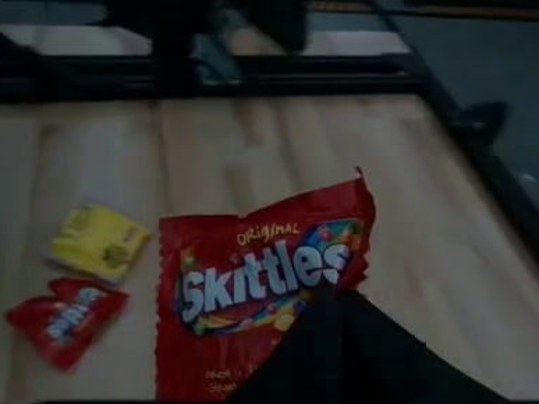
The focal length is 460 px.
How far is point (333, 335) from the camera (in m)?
0.079
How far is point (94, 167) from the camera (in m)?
0.493
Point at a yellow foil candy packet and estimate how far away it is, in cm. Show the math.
Pixel: (99, 241)
Opposite edges: (62, 226), (135, 258)
Size in the image = √((135 − 62)² + (258 − 226)²) = 80 px
Real size ≈ 7.4 cm
Depth = focal length × real size / size in the image = 460 × 7.4 / 80 = 42.5 cm
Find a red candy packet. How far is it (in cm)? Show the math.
Pixel: (244, 263)
Opposite edges: (159, 315), (364, 273)
Size in the image = √((364 − 159)² + (315 − 273)²) = 209 px
Real size ≈ 5.6 cm
Depth = focal length × real size / size in the image = 460 × 5.6 / 209 = 12.3 cm
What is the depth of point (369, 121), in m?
0.628
